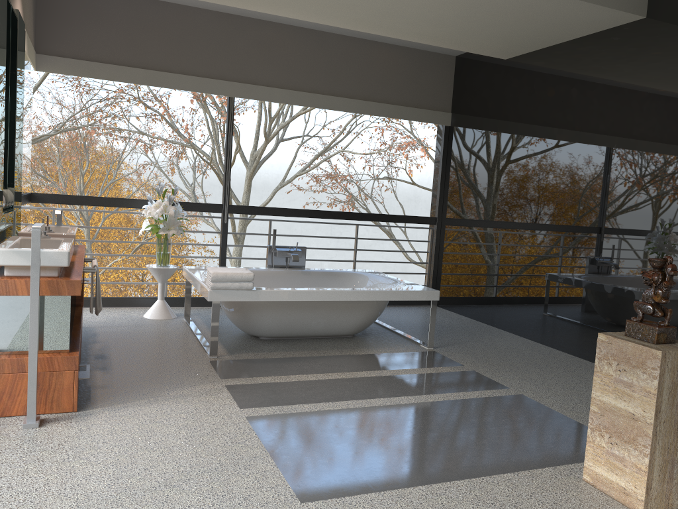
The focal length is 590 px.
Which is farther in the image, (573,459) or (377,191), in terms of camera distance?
(377,191)

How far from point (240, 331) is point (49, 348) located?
7.24 ft

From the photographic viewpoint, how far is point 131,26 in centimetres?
558

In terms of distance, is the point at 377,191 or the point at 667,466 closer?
the point at 667,466

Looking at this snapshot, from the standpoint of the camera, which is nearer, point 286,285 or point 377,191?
point 286,285

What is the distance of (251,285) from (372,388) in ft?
3.85

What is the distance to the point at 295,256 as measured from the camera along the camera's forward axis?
5.66 metres

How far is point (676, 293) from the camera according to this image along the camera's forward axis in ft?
13.9

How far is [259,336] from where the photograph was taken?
4906 mm

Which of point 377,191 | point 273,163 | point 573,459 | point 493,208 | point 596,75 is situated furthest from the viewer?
point 377,191

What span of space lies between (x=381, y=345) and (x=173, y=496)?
2880mm

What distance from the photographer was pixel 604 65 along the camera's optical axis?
16.1ft

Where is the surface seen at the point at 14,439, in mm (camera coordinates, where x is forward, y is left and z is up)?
(2743, 1517, -889)

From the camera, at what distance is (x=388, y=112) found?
21.9 ft

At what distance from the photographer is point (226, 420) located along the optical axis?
314cm

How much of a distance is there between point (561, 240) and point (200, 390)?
3.46 m

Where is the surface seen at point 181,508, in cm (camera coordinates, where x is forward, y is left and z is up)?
(225, 60, -99)

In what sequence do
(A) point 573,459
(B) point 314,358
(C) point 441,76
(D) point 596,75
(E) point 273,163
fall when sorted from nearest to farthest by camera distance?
(A) point 573,459 < (B) point 314,358 < (D) point 596,75 < (C) point 441,76 < (E) point 273,163

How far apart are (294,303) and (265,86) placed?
258 cm

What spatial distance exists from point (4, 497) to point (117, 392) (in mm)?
1222

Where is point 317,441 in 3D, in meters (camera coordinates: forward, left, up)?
(2.95, 0.11, -0.97)

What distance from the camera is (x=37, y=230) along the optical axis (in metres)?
2.82

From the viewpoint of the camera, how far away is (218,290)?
14.0ft
